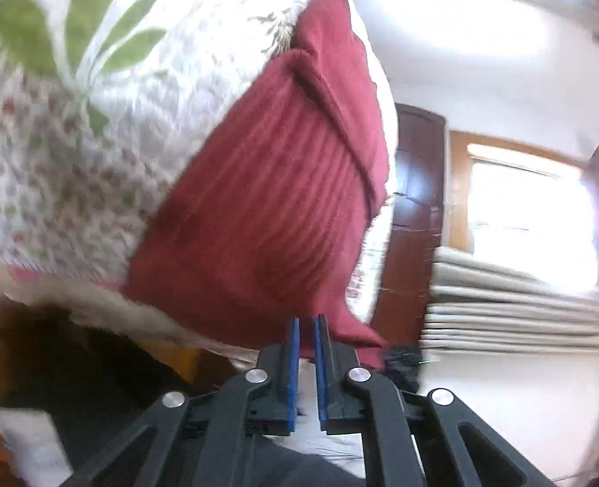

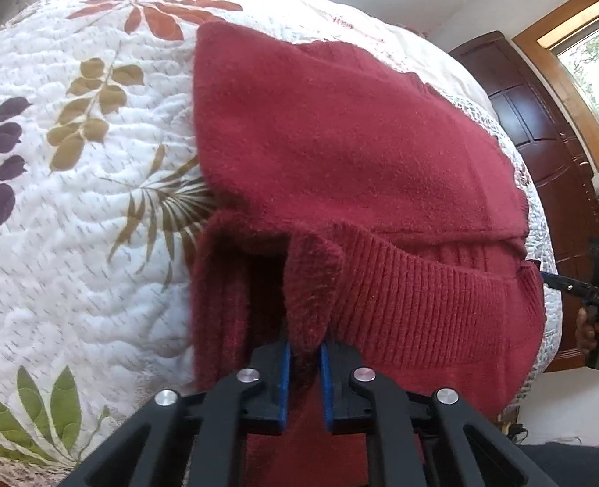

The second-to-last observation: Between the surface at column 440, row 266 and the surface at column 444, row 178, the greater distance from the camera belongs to the surface at column 444, row 178.
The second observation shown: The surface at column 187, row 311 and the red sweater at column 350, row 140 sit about 0.14 meters from each other.
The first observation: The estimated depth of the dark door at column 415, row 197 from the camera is 1.47 meters.
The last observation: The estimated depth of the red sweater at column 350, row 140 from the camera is 0.17 meters.
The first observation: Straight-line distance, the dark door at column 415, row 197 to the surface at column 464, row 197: 0.37 meters.
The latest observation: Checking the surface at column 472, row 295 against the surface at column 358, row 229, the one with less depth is the surface at column 358, row 229.
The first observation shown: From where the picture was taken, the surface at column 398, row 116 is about 1.67 meters away.
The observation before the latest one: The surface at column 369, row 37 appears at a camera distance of 1.54 meters.
